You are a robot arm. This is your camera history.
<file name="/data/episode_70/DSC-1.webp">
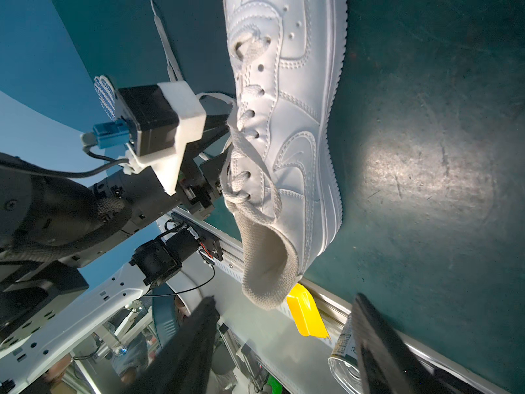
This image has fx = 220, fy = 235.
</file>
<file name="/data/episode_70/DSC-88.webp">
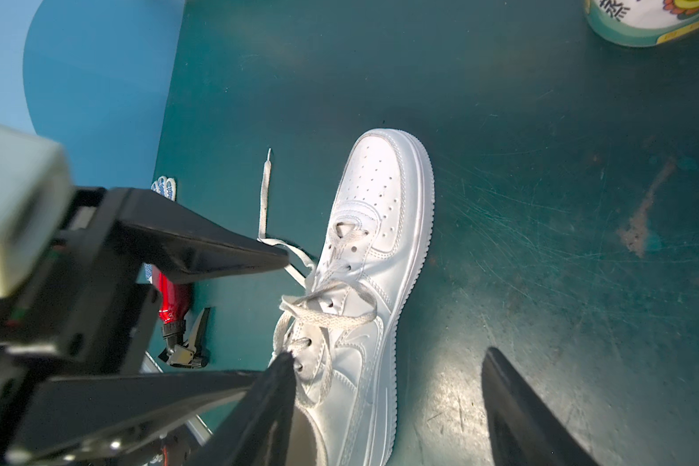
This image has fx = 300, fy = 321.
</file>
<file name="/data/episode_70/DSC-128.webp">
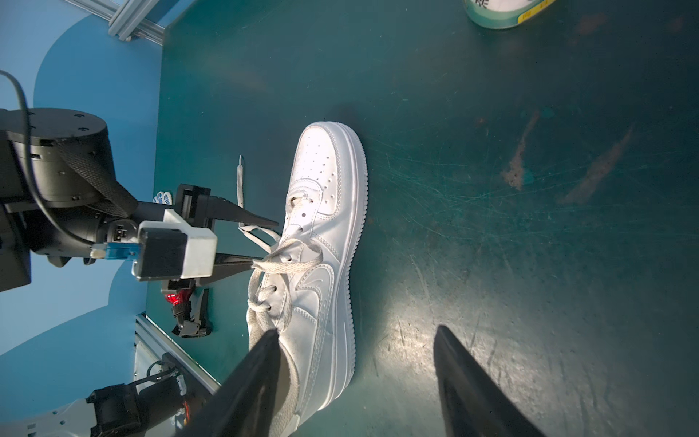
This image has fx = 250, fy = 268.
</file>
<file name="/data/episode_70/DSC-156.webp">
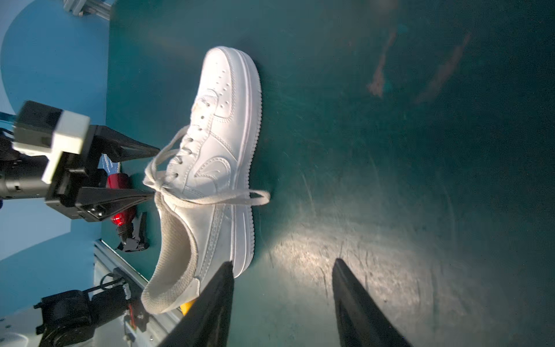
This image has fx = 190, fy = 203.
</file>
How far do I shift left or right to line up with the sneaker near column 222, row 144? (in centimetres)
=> left by 6.0
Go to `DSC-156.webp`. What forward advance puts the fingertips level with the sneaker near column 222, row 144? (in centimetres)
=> 13.7
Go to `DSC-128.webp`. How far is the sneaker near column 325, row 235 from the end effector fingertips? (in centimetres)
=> 13.7
